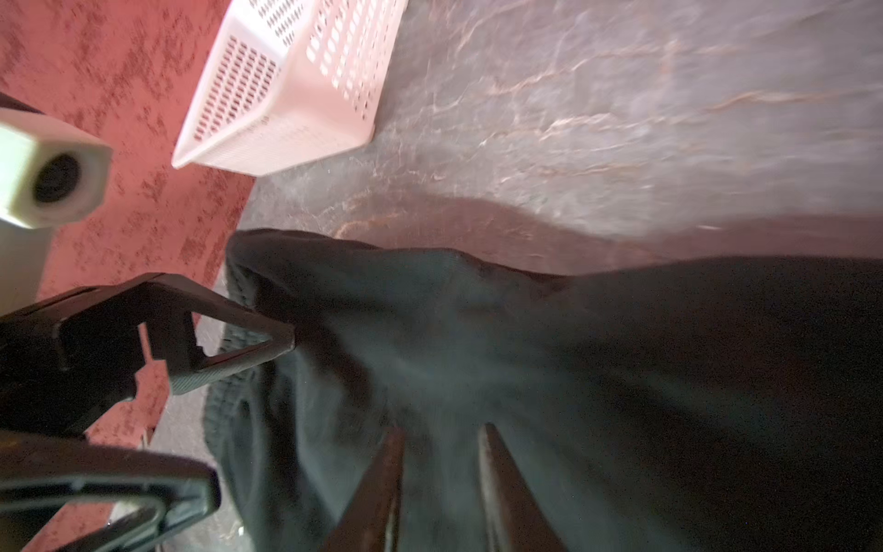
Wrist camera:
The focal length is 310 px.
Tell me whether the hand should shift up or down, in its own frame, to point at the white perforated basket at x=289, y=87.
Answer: Go up.
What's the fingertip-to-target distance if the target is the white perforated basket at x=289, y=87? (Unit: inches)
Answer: 9.9 inches from the fingertips.
